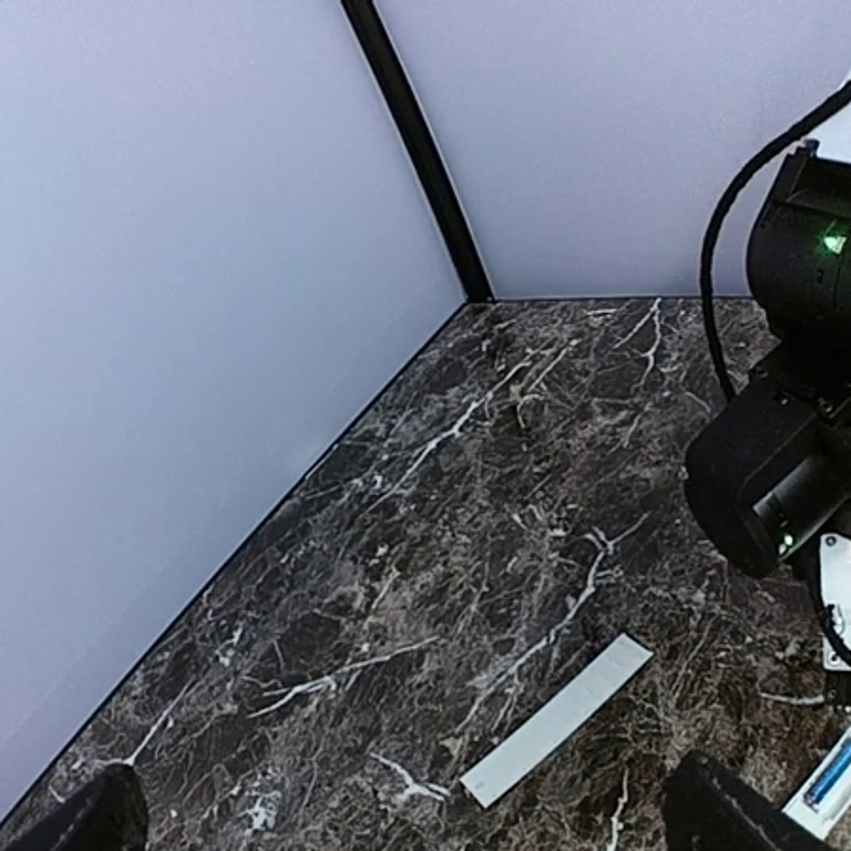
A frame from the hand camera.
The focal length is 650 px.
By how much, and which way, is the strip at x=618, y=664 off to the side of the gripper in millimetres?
147 mm to the right.

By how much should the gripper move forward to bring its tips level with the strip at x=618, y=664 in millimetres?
252 mm.

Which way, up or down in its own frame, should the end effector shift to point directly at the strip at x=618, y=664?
Down.

